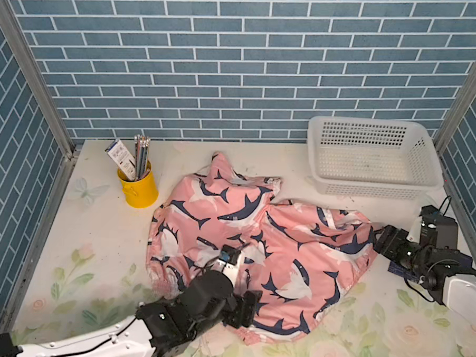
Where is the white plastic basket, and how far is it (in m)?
(358, 157), 1.214 m
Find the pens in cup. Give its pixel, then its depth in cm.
(141, 143), 99.8 cm
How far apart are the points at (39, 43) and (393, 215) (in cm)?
103.6
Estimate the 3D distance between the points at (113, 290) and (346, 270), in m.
0.56
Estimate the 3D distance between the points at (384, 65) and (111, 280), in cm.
90.4
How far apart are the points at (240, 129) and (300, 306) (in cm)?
57.9
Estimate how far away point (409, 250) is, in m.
0.79
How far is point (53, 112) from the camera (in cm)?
113.2
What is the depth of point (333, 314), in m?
0.90
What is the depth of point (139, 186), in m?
1.01
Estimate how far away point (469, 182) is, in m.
1.12
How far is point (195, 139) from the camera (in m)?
1.26
